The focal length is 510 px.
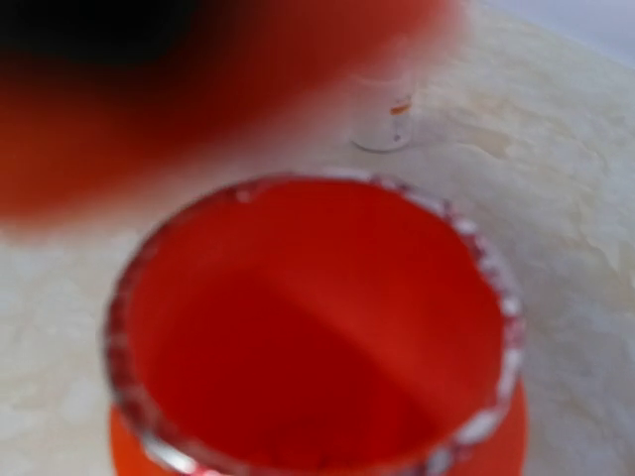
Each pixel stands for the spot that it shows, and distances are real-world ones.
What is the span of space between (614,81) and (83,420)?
0.396m

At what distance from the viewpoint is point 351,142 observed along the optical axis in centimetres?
28.2

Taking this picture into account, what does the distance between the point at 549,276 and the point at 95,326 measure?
0.185 metres

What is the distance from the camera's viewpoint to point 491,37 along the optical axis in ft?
1.333

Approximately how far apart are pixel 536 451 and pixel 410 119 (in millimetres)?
185

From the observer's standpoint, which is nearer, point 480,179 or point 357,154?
point 480,179

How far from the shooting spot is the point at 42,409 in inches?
6.36

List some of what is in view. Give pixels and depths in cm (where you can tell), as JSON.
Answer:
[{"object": "small white bottle", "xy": [382, 124], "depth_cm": 26.1}, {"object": "cap", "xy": [198, 89]}]

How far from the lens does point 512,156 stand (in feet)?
0.872

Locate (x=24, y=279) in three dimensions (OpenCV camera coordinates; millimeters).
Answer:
(-131, 19, 212)

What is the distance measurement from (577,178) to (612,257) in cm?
5.9

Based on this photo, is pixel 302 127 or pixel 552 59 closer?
pixel 302 127

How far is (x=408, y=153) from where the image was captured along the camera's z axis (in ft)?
0.889

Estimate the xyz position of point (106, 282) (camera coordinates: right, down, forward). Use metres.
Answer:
(-0.089, 0.019, 0.208)

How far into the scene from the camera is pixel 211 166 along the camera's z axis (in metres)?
0.271

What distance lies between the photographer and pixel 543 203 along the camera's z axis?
0.234 metres

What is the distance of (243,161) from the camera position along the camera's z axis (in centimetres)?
27.3

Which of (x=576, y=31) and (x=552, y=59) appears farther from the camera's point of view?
(x=576, y=31)
